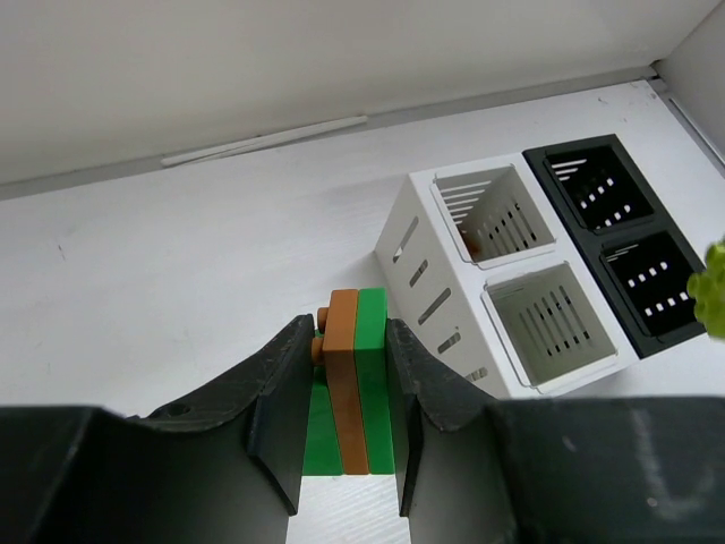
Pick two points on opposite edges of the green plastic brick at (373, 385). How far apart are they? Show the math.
True size ≈ 6.8 cm
Edges: (369, 290), (377, 473)
Apparent size = √((377 − 369)² + (473 − 290)²) = 183 px
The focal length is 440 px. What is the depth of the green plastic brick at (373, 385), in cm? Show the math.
Distance = focal length × true size ÷ apparent size = 440 × 6.8 ÷ 183 = 16.3 cm
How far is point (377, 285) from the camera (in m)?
0.44
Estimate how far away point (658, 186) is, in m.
0.58
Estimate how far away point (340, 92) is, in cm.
49.7
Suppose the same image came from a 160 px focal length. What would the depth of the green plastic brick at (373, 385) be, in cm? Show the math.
Distance = focal length × true size ÷ apparent size = 160 × 6.8 ÷ 183 = 5.9 cm
